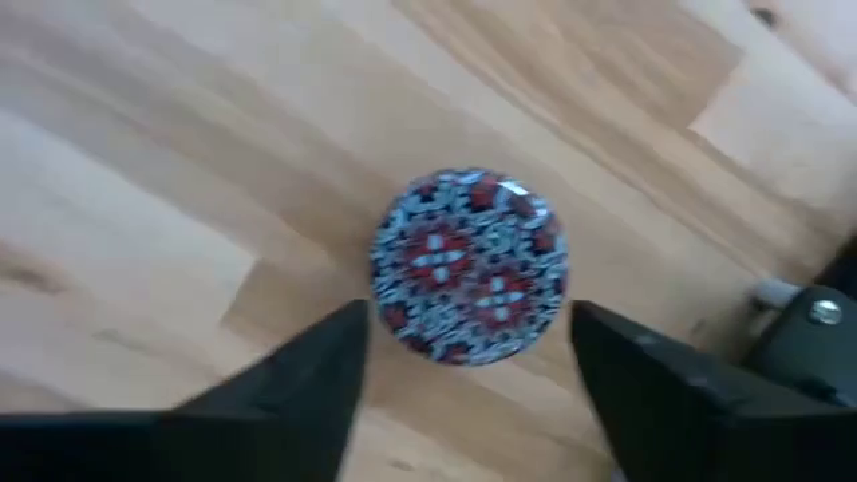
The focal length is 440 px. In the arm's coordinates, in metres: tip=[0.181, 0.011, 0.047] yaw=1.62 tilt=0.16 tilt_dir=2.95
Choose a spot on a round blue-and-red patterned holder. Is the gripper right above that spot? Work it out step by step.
Round blue-and-red patterned holder: at (469, 265)
Where the gripper would land: (477, 308)
Gap right in the image ≈ -0.002 m
Gap up in the image ≈ 0.011 m
Image right, in the arm's axes = (cos(yaw), sin(yaw)) = (cos(1.62), sin(1.62)) = (-0.049, 0.999)
Image up, in the arm's axes = (-sin(yaw), cos(yaw)) = (-0.999, -0.049)
Move = gap right × image right + gap up × image up = -0.002 × (-0.049, 0.999) + 0.011 × (-0.999, -0.049) = (-0.011, -0.003) m
New position = tip + move = (0.181, 0.011) + (-0.011, -0.003) = (0.170, 0.008) m
Distance to move = √((-0.011)² + (-0.003)²) = 0.011 m
Lined up (within 0.02 m)? 0.011 < 0.02, so yes
